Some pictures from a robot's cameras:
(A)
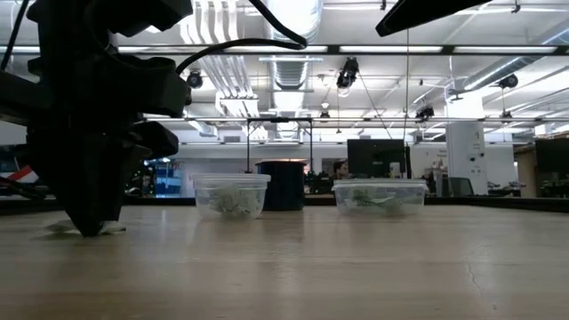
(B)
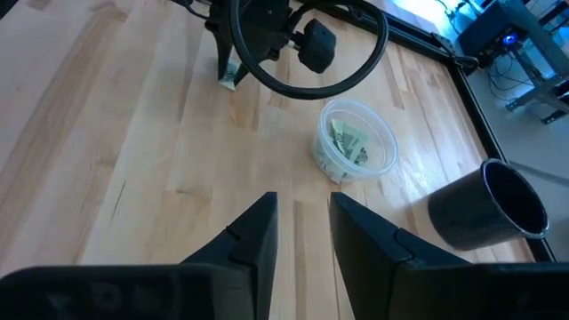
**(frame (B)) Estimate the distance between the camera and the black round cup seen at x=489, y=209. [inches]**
12.6 inches

